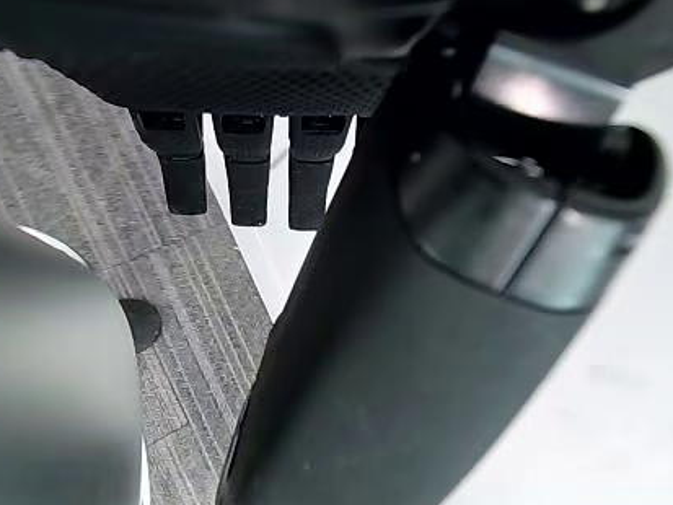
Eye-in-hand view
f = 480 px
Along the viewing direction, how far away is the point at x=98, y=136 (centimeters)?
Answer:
59.4
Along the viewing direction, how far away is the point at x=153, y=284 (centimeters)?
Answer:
60.2
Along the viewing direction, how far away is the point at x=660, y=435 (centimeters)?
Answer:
21.2
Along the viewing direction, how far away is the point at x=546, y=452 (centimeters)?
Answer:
27.9
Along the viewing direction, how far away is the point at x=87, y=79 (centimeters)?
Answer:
6.6
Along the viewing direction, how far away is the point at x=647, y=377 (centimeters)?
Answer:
20.6
